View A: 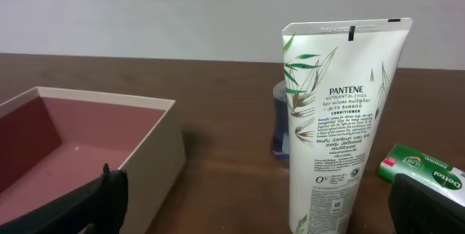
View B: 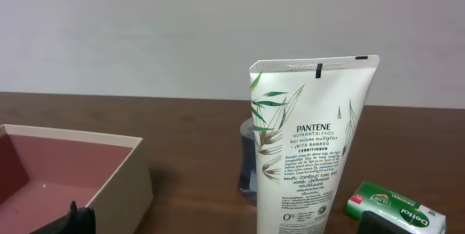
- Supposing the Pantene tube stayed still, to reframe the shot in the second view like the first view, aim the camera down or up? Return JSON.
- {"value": "down"}
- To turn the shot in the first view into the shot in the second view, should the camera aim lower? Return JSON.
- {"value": "no"}
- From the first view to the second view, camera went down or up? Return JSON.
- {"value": "up"}
